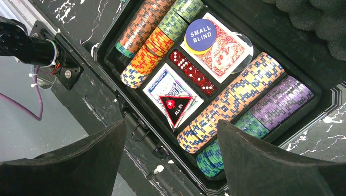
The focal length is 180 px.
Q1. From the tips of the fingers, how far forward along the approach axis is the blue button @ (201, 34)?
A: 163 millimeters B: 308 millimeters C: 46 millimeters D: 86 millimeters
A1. A

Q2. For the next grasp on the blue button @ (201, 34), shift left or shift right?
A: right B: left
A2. A

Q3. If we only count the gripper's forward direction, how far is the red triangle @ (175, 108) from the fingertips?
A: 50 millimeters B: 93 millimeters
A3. B

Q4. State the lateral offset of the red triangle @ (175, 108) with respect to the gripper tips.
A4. right by 7 millimeters

